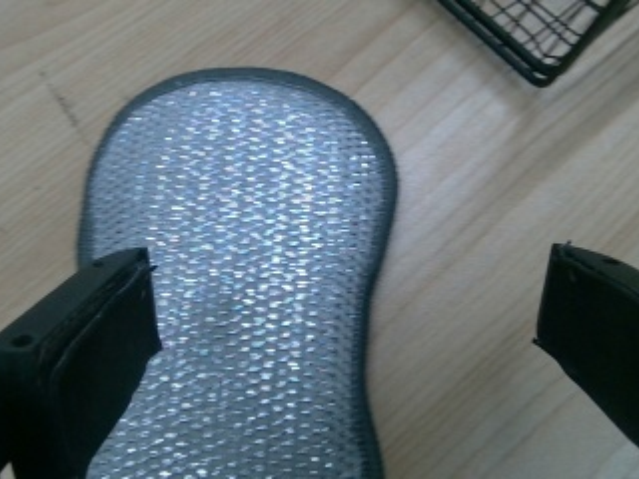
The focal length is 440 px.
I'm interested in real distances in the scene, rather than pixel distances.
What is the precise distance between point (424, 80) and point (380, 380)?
0.329ft

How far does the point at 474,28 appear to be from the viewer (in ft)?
0.484

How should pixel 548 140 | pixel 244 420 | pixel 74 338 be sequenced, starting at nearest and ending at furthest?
pixel 74 338, pixel 244 420, pixel 548 140

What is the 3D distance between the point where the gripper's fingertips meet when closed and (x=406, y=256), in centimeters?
3.3

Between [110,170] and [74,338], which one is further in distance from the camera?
[110,170]

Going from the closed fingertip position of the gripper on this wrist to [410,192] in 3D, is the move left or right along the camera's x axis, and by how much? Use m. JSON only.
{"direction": "right", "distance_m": 0.024}

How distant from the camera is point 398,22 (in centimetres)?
15.6

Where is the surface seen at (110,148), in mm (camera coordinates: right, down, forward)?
(-69, -30, 141)

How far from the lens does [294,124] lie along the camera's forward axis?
5.52 inches

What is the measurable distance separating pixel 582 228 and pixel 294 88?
101 mm

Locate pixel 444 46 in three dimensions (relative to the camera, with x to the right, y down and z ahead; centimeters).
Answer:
(4.3, -6.7, 15.3)

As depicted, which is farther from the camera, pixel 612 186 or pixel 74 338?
pixel 612 186

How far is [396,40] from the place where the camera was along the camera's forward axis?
6.08 inches

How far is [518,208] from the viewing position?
0.139 m

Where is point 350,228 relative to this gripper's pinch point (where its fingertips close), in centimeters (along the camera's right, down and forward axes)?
(0.4, -1.1, 2.0)

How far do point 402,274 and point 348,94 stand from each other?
6.5cm

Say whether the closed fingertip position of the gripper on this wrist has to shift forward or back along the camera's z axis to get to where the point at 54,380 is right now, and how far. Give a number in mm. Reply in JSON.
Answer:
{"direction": "back", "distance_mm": 57}

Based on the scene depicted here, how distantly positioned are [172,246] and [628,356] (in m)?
0.114

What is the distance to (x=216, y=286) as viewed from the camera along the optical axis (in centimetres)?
12.9

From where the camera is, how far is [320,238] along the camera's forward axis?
0.132 metres

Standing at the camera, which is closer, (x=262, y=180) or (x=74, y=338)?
(x=74, y=338)

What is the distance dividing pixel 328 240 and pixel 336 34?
0.078 meters

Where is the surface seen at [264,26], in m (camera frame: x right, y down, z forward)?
(-0.020, -0.079, 0.159)

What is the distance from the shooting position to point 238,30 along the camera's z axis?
0.525 ft

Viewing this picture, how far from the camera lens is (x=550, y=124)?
0.144 m

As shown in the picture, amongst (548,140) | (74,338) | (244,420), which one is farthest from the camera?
(548,140)

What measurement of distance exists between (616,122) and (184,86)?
5.60 inches
